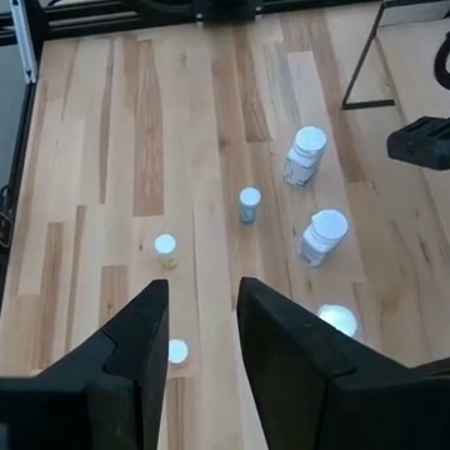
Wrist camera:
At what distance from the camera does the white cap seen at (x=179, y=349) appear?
Maybe 45.6 centimetres.
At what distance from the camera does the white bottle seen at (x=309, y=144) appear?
Maybe 52.4 centimetres.
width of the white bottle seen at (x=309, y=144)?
About 4.1 centimetres, judging by the image.
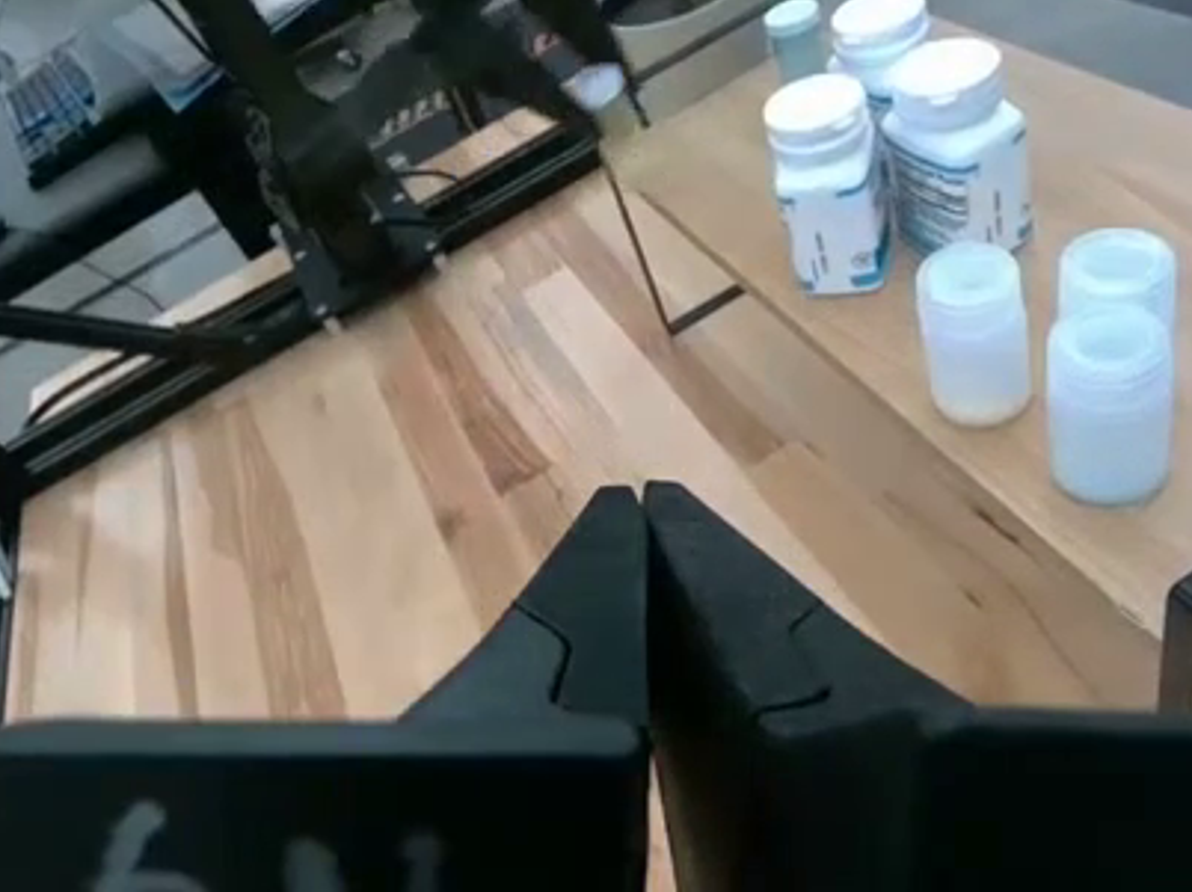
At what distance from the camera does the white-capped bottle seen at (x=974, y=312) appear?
Maybe 31.3 centimetres.
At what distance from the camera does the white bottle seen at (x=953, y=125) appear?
Maybe 36.2 centimetres.
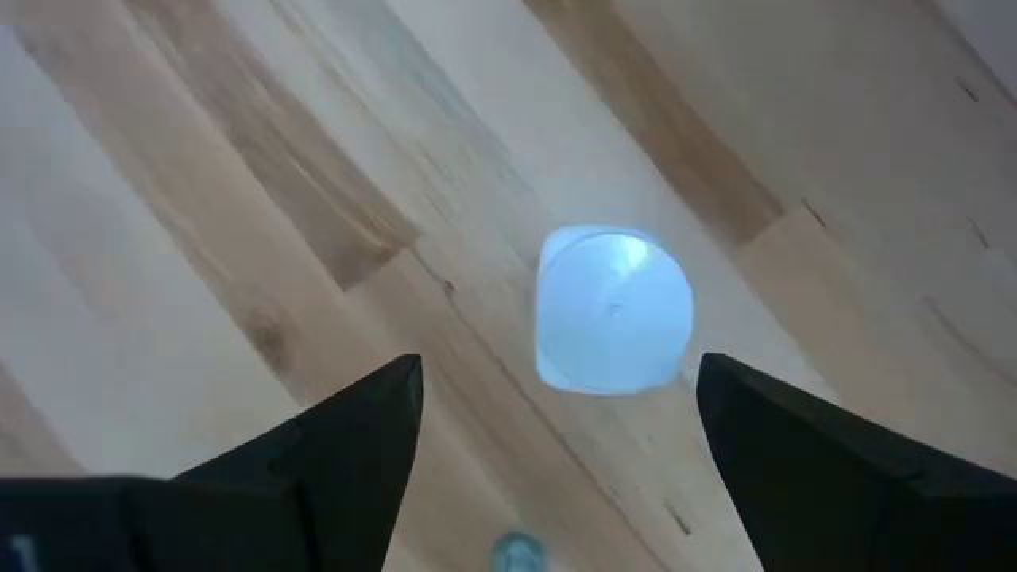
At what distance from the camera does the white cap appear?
Maybe 12.6 centimetres.
